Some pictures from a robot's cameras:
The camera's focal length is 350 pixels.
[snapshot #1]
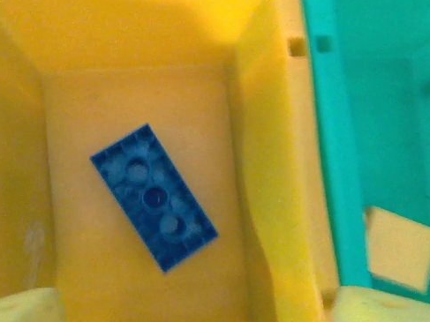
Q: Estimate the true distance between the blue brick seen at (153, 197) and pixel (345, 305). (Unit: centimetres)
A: I get 9.9 cm.
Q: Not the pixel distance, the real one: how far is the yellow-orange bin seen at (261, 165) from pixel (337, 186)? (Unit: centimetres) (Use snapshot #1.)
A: Around 3.7 cm.
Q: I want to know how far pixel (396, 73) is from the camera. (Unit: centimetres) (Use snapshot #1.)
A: 22.0 cm.
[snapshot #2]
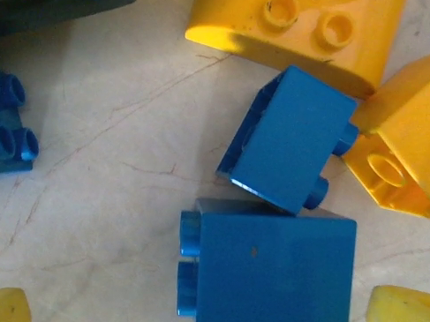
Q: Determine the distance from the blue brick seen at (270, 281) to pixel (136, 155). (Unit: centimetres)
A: That's roughly 5.7 cm.
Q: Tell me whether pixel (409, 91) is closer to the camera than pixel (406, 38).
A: Yep.
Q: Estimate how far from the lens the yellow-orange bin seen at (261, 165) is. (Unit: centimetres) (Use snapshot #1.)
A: Maybe 15.1 cm.
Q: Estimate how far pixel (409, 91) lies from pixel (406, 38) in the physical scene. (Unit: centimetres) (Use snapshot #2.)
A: Approximately 3.8 cm.
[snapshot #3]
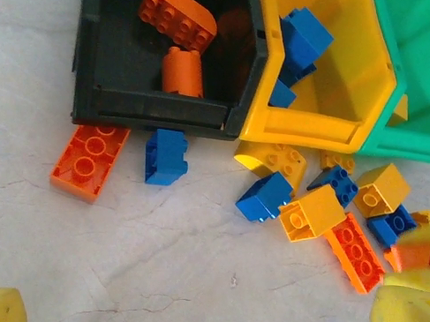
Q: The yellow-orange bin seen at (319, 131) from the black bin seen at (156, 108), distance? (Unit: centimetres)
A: ~13.7 cm
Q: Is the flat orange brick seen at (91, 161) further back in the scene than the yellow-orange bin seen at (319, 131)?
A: Nope.
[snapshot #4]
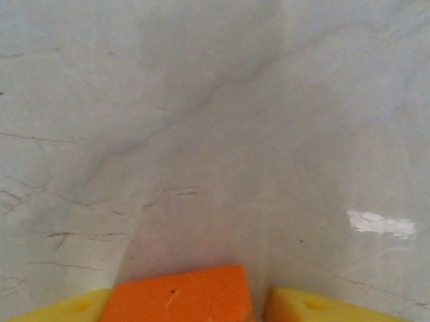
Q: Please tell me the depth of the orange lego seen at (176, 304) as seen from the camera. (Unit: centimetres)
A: The orange lego seen at (176, 304) sits about 7.4 cm away.
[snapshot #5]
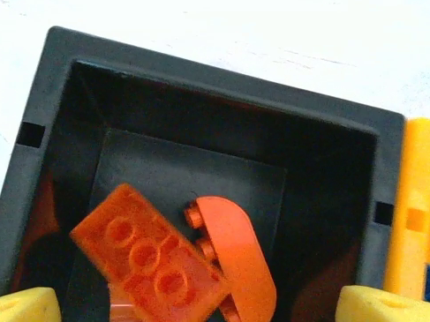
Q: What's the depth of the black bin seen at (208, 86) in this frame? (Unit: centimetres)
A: 11.1 cm from the camera.
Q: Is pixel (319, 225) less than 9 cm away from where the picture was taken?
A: Nope.
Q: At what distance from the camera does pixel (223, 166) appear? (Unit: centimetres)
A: Depth: 18.5 cm.
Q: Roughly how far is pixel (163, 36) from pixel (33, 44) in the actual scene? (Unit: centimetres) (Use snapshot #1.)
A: Close to 5.6 cm.
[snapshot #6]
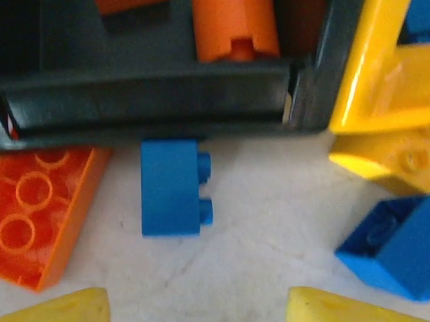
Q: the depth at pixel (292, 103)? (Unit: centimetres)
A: I'd estimate 11.3 cm.
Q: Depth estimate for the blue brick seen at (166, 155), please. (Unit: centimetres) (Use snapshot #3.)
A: Somewhere near 23.3 cm.
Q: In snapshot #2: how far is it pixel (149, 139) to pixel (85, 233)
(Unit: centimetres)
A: 3.7 cm
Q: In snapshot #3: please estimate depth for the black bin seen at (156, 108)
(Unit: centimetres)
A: About 23.4 cm from the camera.
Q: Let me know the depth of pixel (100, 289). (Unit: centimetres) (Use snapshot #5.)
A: 16.5 cm or so.
